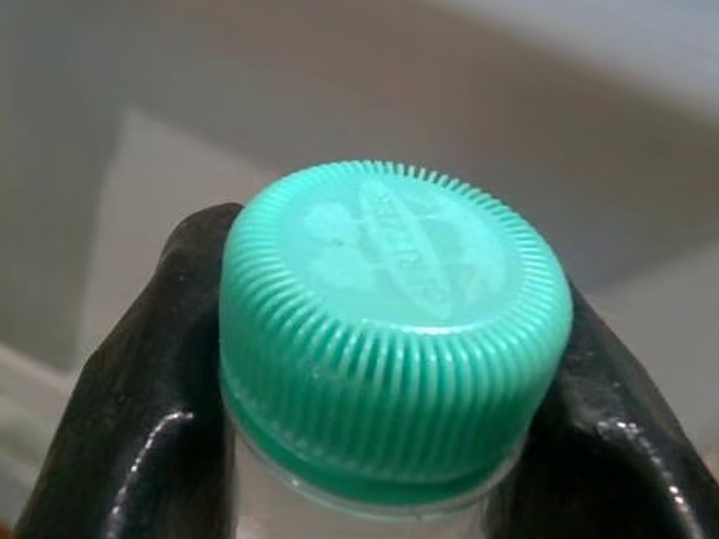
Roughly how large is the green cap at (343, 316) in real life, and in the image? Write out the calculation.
Physical size: about 3.3 cm
Edge pixels: (224, 269), (543, 396)
Size in the image = sqrt((543 - 224)^2 + (396 - 269)^2) = 343 px
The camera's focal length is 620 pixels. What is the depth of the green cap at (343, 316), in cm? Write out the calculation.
Distance from the camera = focal length * physical size / size in the image = 620 * 3.3 / 343 = 6.0 cm
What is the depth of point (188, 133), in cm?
25.7
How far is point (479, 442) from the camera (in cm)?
5.6
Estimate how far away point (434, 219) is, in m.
0.067
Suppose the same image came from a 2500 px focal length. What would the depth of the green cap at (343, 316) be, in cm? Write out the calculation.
Distance from the camera = focal length * physical size / size in the image = 2500 * 3.3 / 343 = 24.1 cm
